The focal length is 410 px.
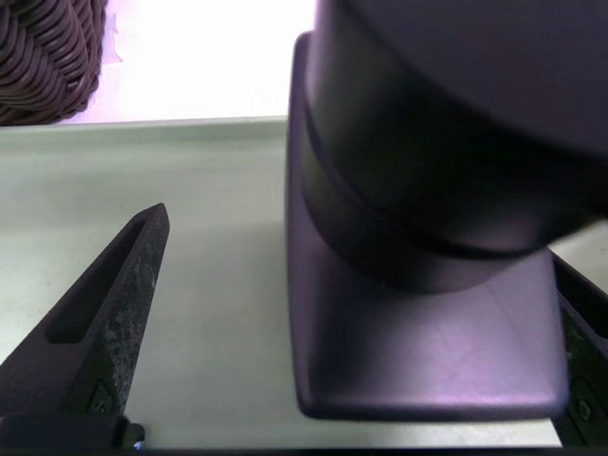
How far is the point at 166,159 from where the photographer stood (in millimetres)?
173

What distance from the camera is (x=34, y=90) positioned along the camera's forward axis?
0.145m

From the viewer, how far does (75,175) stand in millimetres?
169

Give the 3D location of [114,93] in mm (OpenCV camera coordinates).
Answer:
(-89, -63, 187)

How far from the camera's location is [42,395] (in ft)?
0.199

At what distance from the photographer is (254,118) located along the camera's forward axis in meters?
0.174

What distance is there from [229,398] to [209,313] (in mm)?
31

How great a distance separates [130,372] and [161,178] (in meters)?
0.100

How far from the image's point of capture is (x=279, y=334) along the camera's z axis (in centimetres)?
15.0

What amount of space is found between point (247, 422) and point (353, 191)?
0.123 metres

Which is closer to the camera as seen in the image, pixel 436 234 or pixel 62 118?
pixel 436 234

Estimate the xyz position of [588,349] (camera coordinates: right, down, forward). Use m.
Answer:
(0.052, 0.022, 0.076)

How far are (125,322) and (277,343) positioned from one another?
0.074m

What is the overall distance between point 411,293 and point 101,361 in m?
0.058

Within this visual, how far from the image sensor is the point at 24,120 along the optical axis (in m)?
0.165

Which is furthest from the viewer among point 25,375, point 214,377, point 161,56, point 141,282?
point 161,56

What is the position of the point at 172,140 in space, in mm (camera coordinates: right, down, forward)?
(-57, -38, 173)

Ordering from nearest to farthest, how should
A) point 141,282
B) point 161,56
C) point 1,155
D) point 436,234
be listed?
point 436,234 → point 141,282 → point 1,155 → point 161,56

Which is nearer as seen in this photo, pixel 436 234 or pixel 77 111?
pixel 436 234

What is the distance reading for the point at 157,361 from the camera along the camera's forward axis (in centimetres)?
14.5

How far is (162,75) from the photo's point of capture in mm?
191

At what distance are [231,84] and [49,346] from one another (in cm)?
15.0

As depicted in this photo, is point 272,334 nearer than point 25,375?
No
